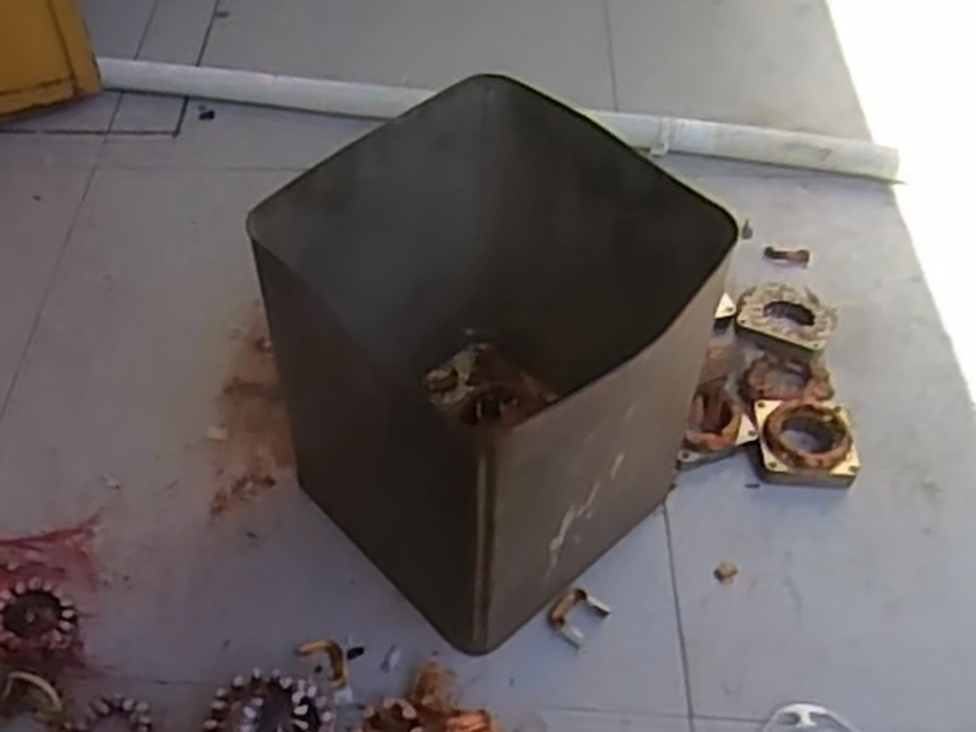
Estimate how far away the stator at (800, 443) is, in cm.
83.8
